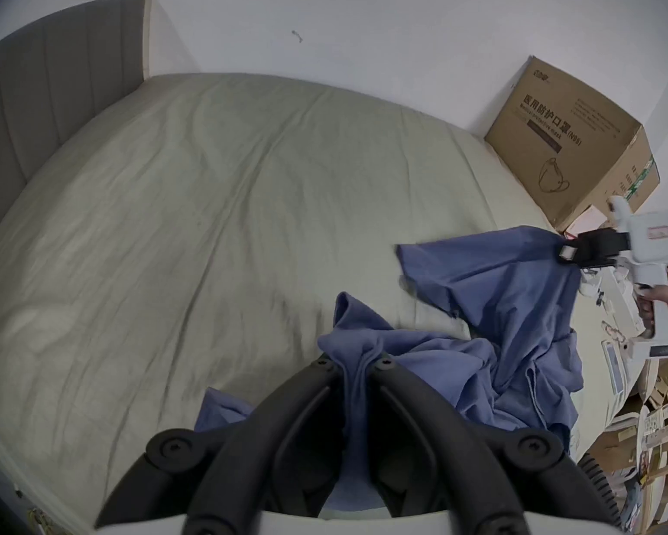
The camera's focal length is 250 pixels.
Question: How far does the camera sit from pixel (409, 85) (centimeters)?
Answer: 74.7

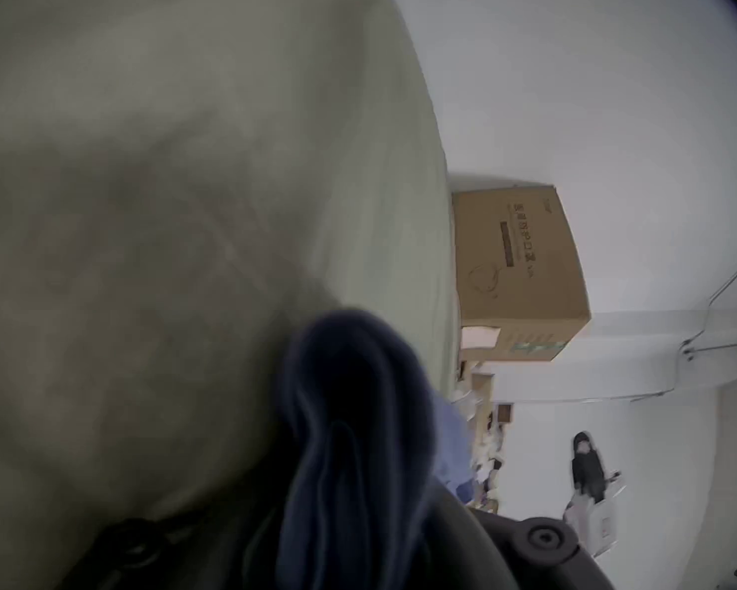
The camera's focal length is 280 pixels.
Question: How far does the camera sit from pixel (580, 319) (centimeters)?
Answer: 79.8

